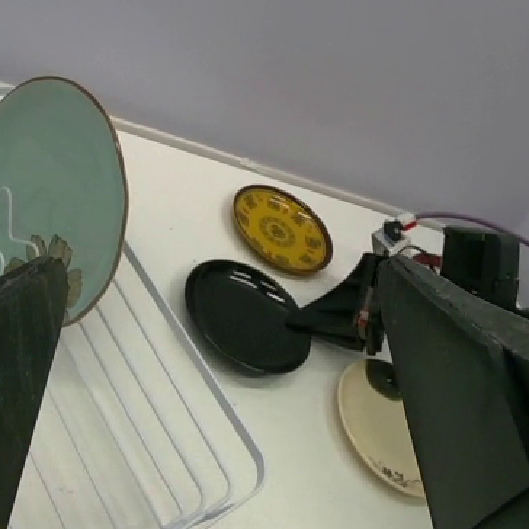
Suppose the photo fades out column by column, beginning on the left. Is the dish rack at (144, 455) gone before the middle of the picture?
A: yes
B: no
-> A
To get the dish rack at (144, 455) out of the picture by the shortest sideways route, do I slide it left or right?
A: right
B: left
-> B
